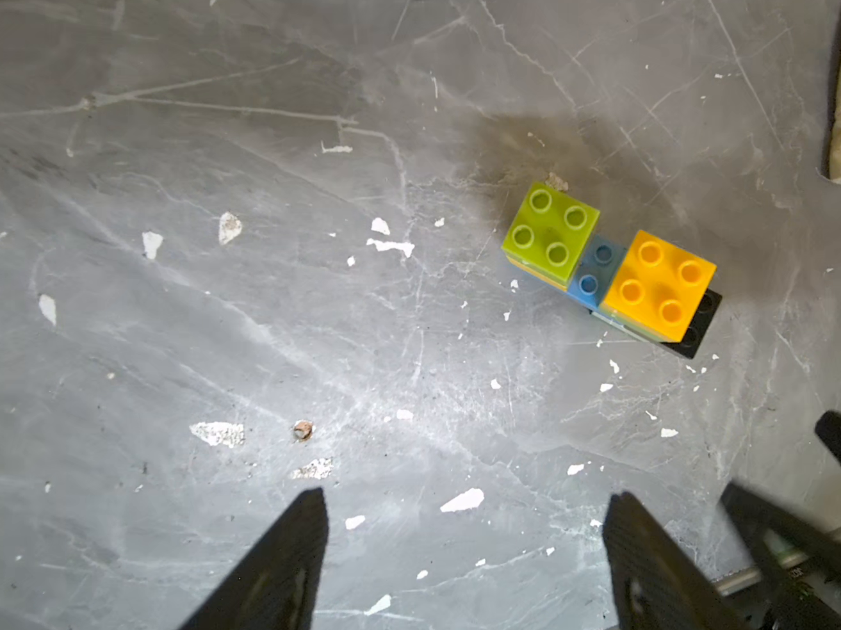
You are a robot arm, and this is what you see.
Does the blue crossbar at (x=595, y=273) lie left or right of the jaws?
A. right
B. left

A. right

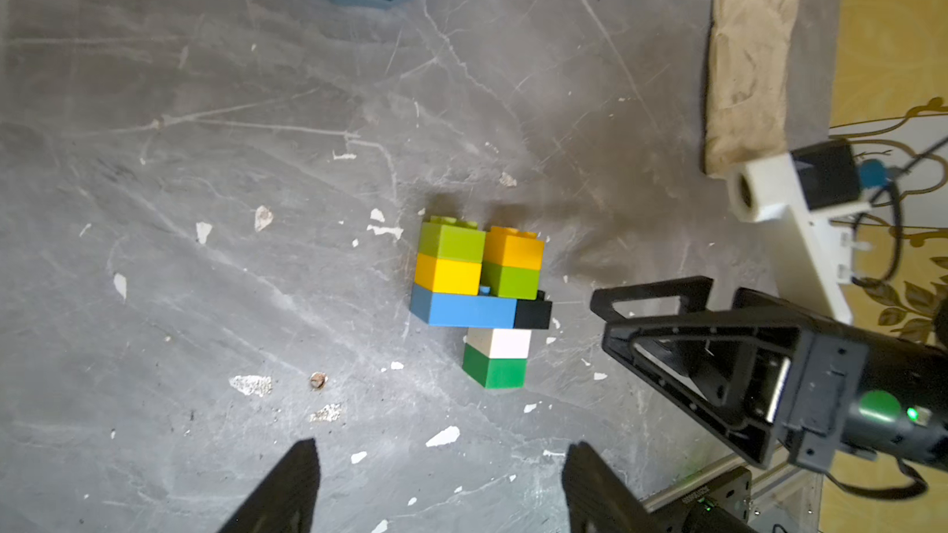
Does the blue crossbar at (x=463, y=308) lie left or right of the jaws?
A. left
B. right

B. right

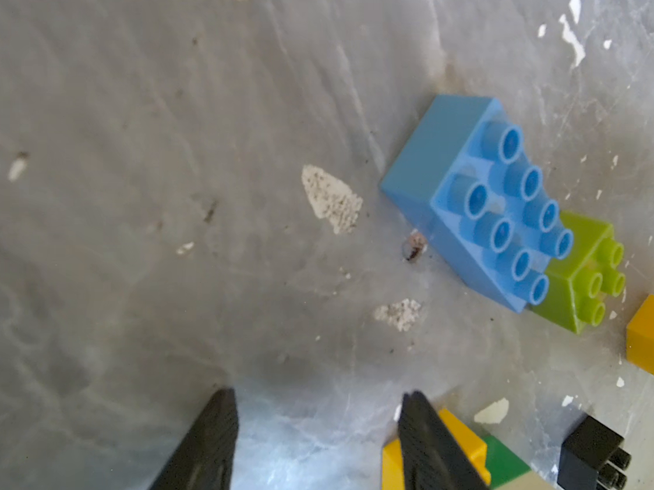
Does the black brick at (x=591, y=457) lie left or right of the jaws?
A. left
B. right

B. right

